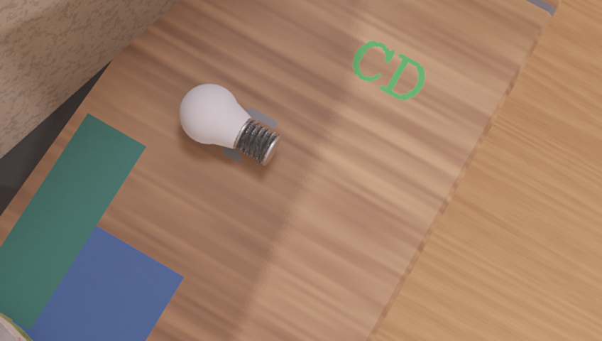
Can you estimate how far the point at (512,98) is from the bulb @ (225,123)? 93.5 cm
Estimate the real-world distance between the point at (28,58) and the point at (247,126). 7.3 cm
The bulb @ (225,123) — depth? 34.1 cm
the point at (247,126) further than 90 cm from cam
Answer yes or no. no
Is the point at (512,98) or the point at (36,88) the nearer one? the point at (36,88)
